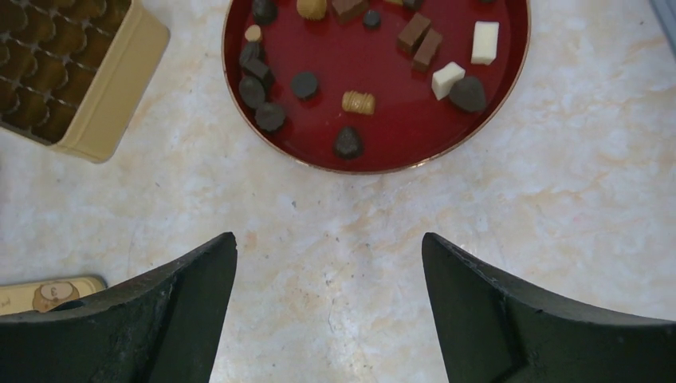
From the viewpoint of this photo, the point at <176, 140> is 15.0 in away.
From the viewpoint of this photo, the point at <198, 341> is 4.2 in away.
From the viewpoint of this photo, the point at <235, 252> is 5.8 in away.
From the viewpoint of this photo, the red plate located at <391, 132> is 13.4 in away.
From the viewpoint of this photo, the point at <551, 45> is 13.1 in away.
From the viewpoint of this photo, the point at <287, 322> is 12.9 in away.
